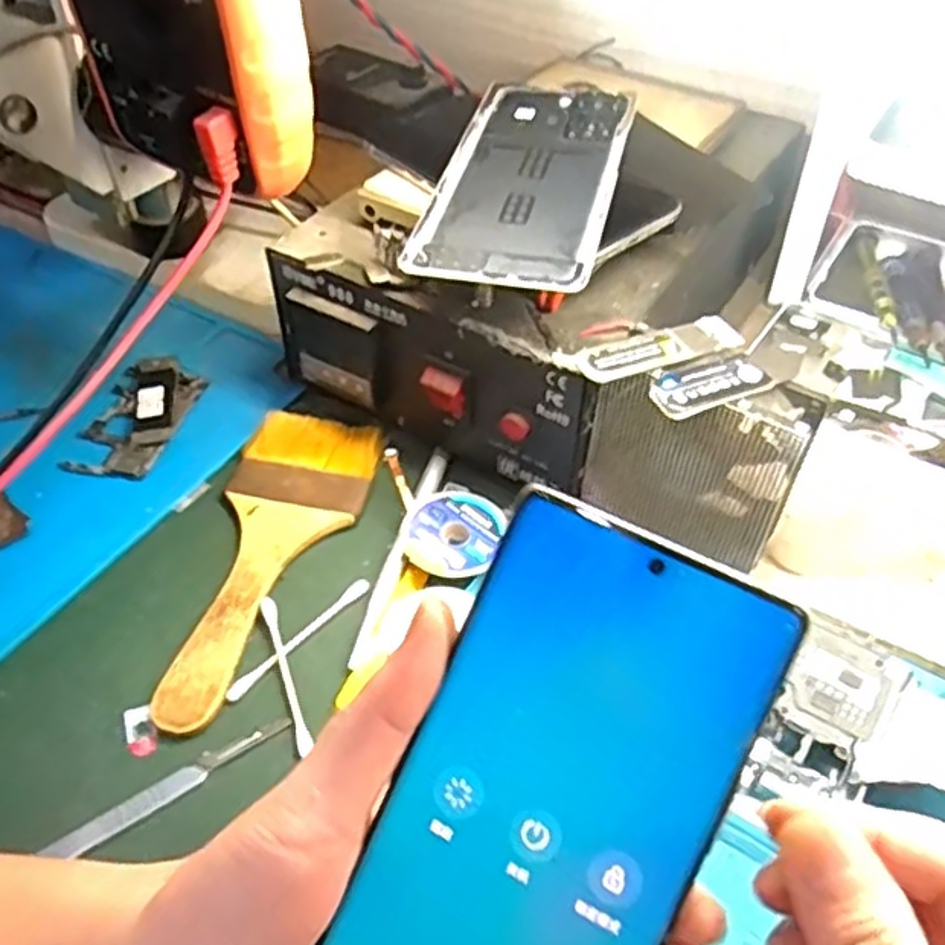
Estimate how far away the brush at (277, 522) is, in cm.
37.0
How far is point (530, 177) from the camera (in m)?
0.365
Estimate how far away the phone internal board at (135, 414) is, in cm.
42.8
